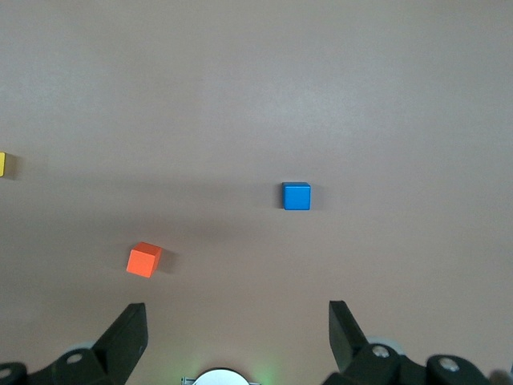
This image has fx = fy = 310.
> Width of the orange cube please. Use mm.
about 57 millimetres
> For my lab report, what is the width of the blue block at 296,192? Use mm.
about 52 millimetres
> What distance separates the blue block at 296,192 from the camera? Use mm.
about 599 millimetres
